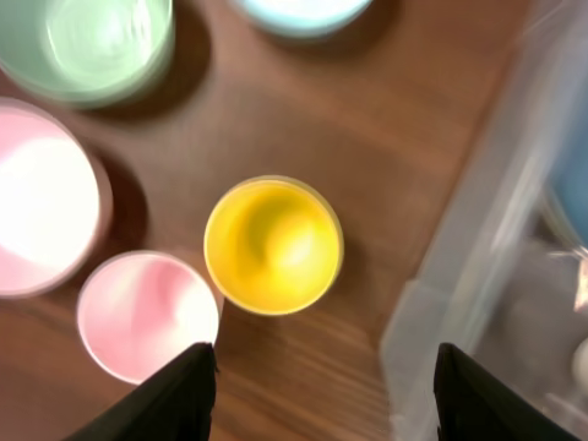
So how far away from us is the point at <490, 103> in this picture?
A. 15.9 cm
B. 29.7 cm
B
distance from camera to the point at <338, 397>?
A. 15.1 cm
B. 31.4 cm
B
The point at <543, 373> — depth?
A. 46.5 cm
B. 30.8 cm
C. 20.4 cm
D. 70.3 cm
B
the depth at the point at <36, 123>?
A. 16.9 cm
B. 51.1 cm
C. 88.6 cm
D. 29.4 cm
D
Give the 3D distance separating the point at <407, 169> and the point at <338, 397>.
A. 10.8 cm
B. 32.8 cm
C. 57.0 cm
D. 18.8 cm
D
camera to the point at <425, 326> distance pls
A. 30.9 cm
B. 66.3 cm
A
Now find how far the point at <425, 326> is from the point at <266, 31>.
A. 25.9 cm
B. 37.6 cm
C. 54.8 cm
A
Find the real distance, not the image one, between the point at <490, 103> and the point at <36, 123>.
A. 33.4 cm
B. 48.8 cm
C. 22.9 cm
A
